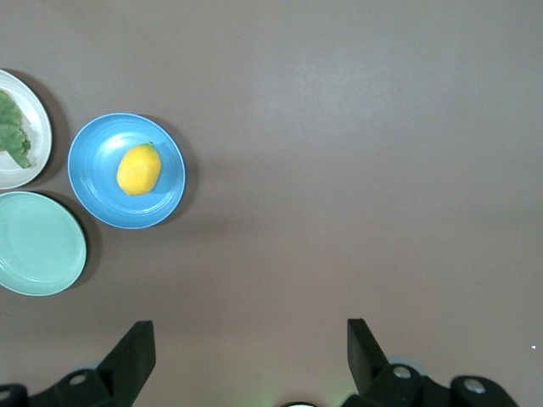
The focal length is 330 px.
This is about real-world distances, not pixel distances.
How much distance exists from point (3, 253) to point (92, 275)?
163 millimetres

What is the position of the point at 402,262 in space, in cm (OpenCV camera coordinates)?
(24.4, 10.9, 62.0)

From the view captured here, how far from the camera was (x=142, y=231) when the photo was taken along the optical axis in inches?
24.01

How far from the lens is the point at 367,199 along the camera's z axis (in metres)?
0.591

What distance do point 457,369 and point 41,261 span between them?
33.75 inches

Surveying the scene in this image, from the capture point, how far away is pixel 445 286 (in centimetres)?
63.1

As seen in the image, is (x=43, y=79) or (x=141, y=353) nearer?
(x=141, y=353)

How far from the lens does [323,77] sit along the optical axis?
543mm

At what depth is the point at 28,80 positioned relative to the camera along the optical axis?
1.798ft

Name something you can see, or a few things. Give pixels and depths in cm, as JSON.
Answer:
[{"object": "lettuce", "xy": [13, 132], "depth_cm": 55.0}]

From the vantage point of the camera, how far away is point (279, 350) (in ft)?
2.189

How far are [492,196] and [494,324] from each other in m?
0.266

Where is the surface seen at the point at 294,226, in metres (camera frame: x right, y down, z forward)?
(0.039, 0.040, 0.605)

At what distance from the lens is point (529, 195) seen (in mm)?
587

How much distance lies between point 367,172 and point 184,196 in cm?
33.0

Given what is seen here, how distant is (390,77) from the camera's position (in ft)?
1.776

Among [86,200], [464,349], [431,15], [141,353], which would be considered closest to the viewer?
[141,353]

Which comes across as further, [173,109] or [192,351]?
[192,351]
